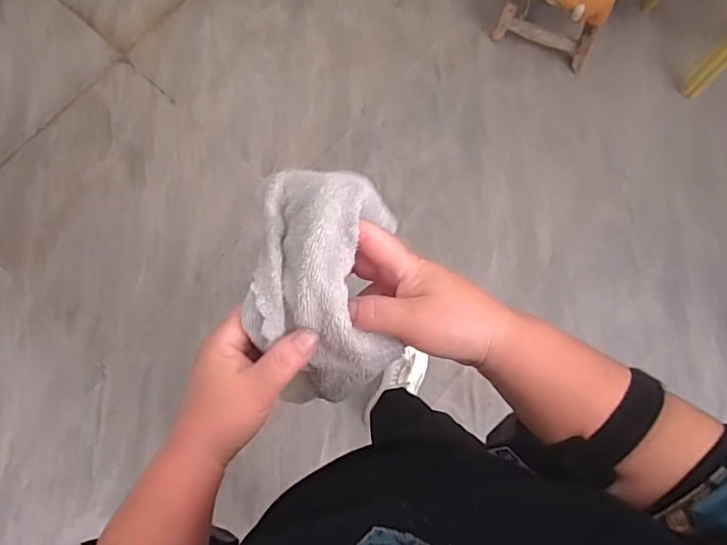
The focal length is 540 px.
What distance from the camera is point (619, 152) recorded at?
135.1 cm

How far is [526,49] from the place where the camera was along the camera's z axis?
4.685ft

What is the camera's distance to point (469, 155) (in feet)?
4.333

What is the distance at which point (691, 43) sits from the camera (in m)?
1.435

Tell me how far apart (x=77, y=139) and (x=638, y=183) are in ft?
4.389

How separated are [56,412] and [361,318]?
3.489 feet

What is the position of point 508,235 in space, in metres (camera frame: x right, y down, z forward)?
(0.328, -0.083, 1.277)

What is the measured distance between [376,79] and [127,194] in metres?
0.671

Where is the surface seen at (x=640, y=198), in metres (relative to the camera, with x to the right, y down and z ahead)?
(0.630, -0.167, 1.303)

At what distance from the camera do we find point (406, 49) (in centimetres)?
138.8

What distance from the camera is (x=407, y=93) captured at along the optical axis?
1.359 m

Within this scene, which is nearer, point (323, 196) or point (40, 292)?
point (323, 196)

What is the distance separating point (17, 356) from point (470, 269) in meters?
1.030

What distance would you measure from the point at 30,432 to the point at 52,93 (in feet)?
2.664

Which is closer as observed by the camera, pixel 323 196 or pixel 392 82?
pixel 323 196

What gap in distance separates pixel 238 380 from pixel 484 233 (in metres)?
1.037

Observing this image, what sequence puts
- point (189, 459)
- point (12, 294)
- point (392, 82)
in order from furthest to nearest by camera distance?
1. point (392, 82)
2. point (12, 294)
3. point (189, 459)

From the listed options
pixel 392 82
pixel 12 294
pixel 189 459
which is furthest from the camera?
pixel 392 82

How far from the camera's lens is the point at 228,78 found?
134.9 centimetres

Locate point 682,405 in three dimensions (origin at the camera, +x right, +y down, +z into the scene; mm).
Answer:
(188, 80, 335)

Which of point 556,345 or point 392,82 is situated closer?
point 556,345

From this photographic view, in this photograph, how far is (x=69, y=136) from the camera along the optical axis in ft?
4.183

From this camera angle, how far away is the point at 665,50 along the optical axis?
1.415 meters
